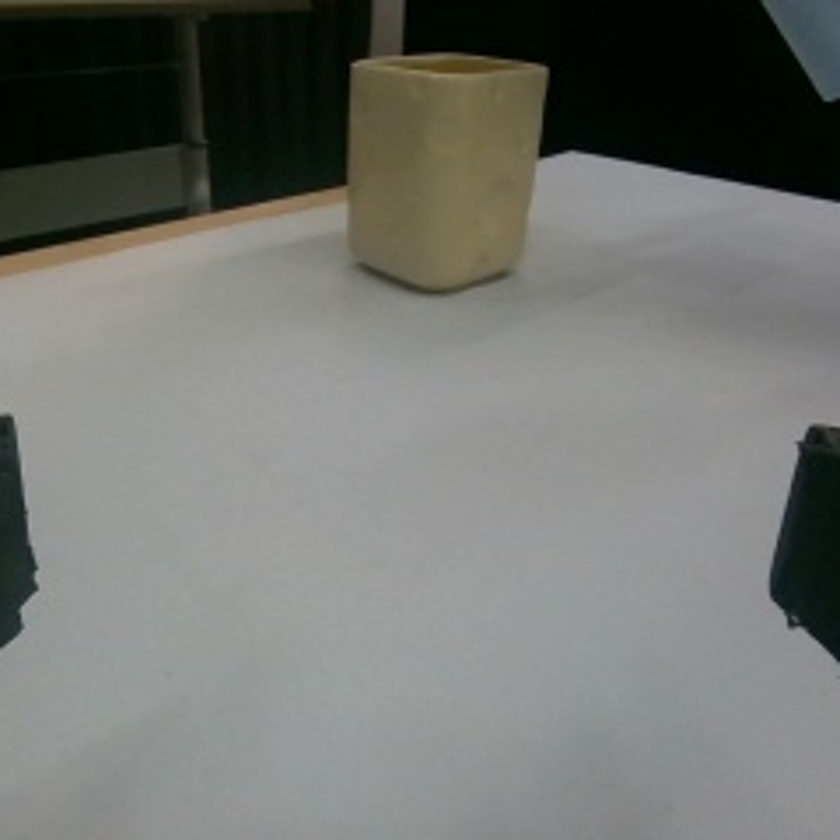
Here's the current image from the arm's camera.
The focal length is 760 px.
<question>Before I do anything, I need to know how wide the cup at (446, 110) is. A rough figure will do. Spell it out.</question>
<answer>ten centimetres</answer>
